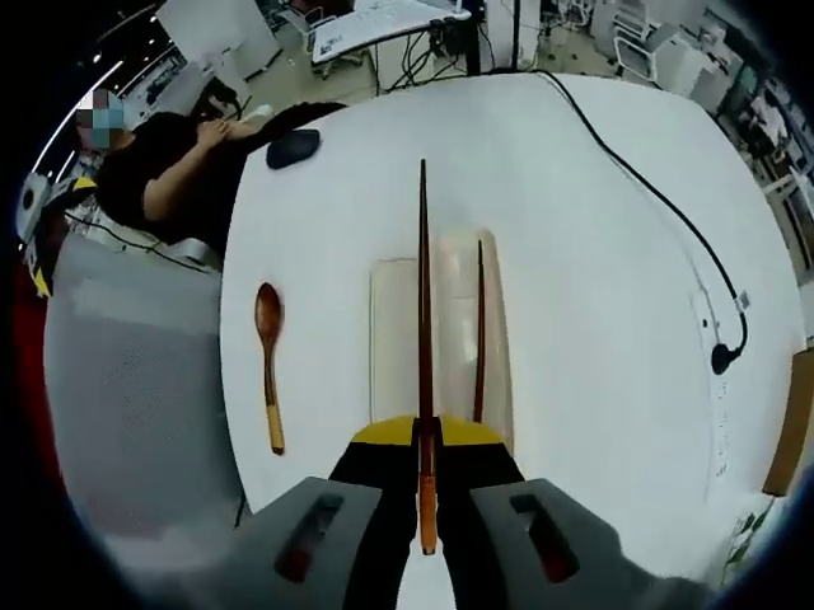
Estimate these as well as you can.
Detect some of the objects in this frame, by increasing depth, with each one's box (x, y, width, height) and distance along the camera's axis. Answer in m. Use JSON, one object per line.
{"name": "wooden spoon", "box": [256, 282, 29, 173], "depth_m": 0.252}
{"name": "black computer mouse", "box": [266, 130, 55, 39], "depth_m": 0.319}

